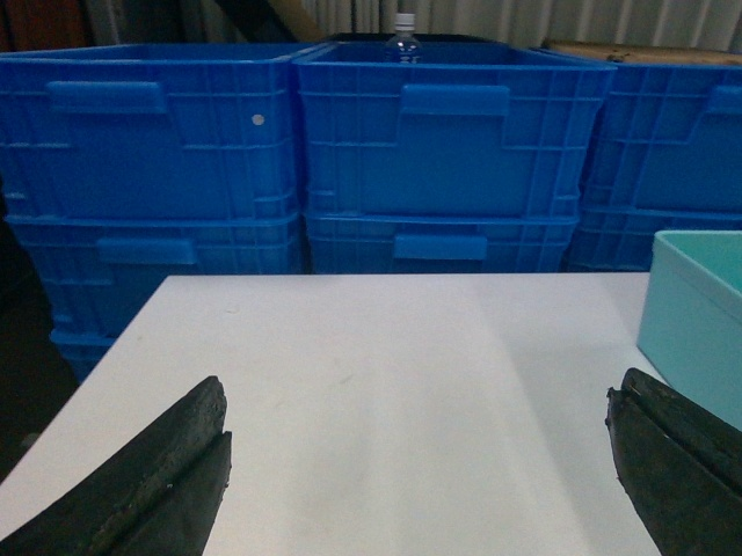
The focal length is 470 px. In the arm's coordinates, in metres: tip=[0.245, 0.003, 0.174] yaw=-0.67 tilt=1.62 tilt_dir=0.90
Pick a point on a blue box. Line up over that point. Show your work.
Blue box: pixel (696, 313)
Going straight down, the gripper lands: below the picture
Gap right in the picture ≈ 0.211 m
Gap up in the picture ≈ 0.201 m
Picture right, in the arm's axes = (cos(yaw), sin(yaw)) = (cos(-0.67), sin(-0.67)) = (0.784, -0.621)
Picture up, in the arm's axes = (-sin(yaw), cos(yaw)) = (0.621, 0.784)
Move = gap right × picture right + gap up × picture up = 0.211 × (0.784, -0.621) + 0.201 × (0.621, 0.784) = (0.290, 0.027) m
Goal = tip + move = (0.245, 0.003) + (0.290, 0.027) = (0.535, 0.030) m
Distance to move = √(0.290² + 0.027²) = 0.291 m
Already lined up (within 0.02 m)? 0.291 ≥ 0.02, so no
